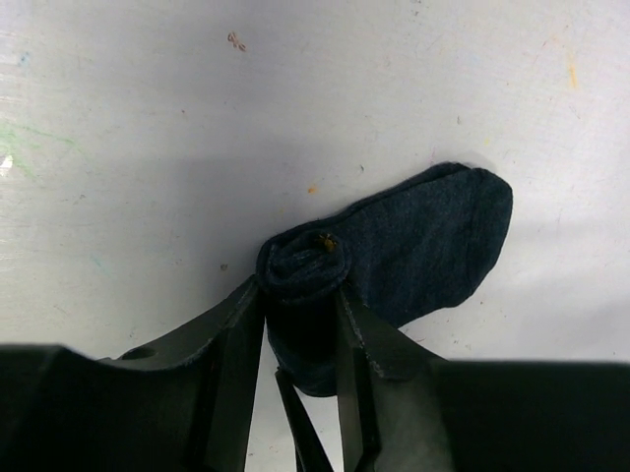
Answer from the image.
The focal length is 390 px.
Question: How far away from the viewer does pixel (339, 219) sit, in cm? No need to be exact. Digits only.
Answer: 15

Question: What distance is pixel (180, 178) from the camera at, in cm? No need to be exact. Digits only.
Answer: 12

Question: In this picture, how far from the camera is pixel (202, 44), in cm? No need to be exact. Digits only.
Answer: 10

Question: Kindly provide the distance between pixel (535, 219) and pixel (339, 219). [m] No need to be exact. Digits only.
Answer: 0.14

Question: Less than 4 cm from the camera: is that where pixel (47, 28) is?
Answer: No.

